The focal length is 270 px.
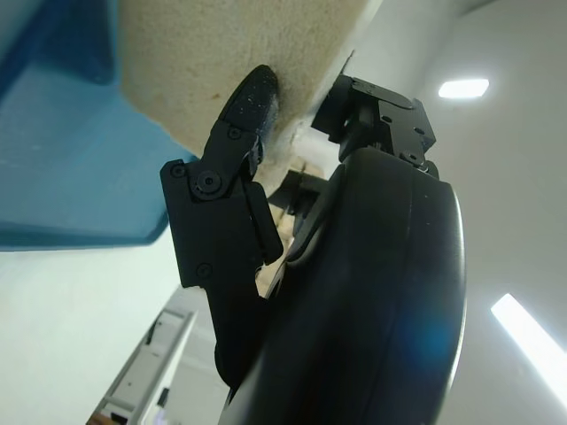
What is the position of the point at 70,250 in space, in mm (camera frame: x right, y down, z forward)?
(-133, 28, 173)

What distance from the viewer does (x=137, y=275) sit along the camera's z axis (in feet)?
1.059

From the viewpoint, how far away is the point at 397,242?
6.1cm

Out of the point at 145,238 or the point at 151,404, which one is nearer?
the point at 145,238

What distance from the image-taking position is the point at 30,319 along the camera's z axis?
0.164 m

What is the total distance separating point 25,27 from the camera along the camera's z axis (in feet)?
0.286

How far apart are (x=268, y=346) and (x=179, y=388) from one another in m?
3.987

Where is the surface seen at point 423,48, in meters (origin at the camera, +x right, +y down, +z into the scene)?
(2.382, -2.552, 4.213)

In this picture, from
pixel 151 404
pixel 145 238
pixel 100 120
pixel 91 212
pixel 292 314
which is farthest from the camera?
pixel 151 404

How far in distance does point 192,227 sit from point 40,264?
14.0cm

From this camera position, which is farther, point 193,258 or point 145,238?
point 145,238

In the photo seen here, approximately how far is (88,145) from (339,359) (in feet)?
0.531

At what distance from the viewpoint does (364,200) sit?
0.065 metres

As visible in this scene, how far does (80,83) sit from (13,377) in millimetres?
193

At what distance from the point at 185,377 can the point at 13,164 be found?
3.928 m

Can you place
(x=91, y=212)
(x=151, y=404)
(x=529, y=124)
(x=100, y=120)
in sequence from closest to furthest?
(x=100, y=120) < (x=91, y=212) < (x=151, y=404) < (x=529, y=124)

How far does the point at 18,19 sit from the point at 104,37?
4.1 cm

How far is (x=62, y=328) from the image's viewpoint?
205 millimetres

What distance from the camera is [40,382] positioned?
202 millimetres

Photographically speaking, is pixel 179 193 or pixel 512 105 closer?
pixel 179 193

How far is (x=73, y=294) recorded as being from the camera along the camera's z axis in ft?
0.662

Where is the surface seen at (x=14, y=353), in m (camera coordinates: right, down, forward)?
(-0.162, 0.091, 0.159)

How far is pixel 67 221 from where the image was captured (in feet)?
0.529
